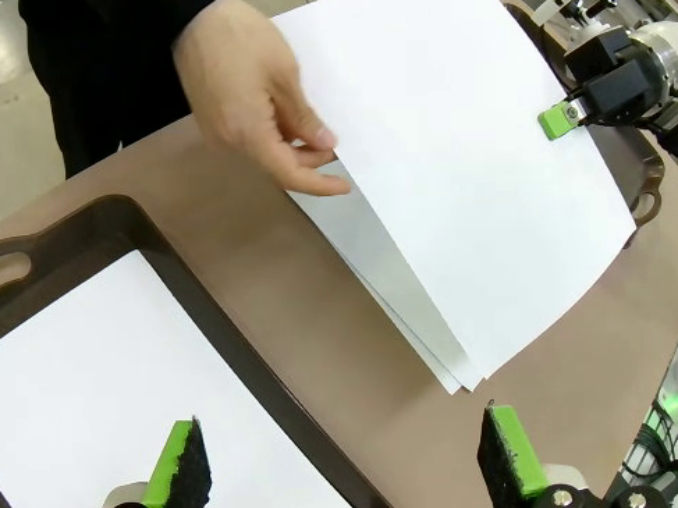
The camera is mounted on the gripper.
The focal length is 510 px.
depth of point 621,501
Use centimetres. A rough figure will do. Around 8 cm.
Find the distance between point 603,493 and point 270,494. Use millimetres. Around 366 mm.
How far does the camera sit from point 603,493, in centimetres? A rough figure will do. Around 45 cm.
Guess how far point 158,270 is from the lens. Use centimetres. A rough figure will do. Around 40 cm.
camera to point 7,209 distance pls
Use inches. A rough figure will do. Around 49 in.
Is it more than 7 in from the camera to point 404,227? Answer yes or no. Yes.
